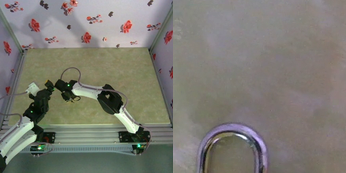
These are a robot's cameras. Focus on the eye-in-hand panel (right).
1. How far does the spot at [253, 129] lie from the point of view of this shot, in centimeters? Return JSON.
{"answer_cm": 8.9}
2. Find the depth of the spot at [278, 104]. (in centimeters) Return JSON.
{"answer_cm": 8.8}
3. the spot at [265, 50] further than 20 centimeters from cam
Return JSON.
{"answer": false}
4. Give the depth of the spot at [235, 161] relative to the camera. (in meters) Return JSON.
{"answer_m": 0.089}
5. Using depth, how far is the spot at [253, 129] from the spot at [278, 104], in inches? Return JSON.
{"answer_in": 0.4}
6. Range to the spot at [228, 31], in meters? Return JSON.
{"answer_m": 0.089}
